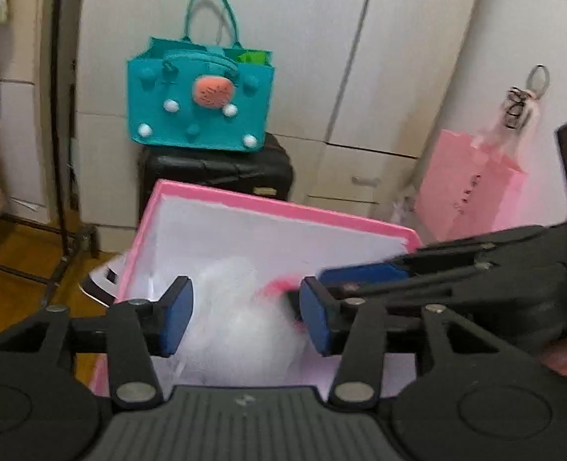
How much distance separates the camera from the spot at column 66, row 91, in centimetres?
Roughly 87.3 cm.
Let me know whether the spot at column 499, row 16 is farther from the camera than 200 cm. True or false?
False
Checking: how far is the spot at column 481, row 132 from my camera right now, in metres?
About 0.842 m.
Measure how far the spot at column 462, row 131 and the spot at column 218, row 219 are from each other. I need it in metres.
Close to 0.950 m.
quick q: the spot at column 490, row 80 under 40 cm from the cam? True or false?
False
